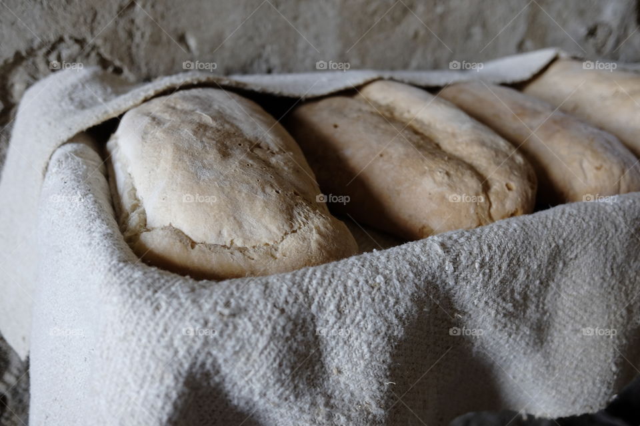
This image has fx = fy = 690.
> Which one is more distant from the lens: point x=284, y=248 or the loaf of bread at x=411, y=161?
the loaf of bread at x=411, y=161
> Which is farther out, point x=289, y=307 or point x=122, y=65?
point x=122, y=65
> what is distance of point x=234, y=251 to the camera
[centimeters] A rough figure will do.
about 46 centimeters
